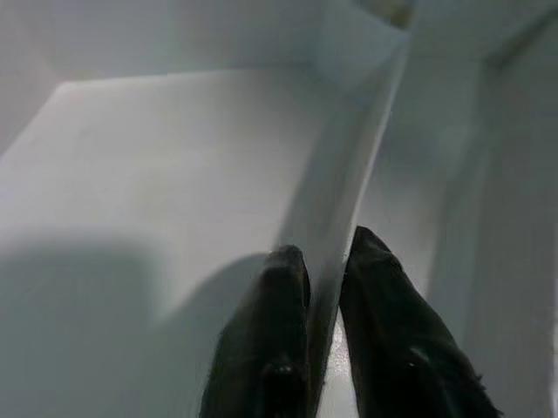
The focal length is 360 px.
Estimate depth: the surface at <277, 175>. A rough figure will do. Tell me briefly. Looks like 14 centimeters.
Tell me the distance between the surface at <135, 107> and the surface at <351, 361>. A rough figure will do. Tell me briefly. Somewhere around 15 centimeters.
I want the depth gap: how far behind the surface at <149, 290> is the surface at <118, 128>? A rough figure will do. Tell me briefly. 5 centimeters more distance.
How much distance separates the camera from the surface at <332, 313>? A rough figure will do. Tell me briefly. Depth: 8 centimeters.
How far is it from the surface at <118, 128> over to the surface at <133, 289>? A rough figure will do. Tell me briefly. Roughly 8 centimeters in a straight line.
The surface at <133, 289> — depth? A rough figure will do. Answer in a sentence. The camera is 12 centimeters from the surface at <133, 289>.
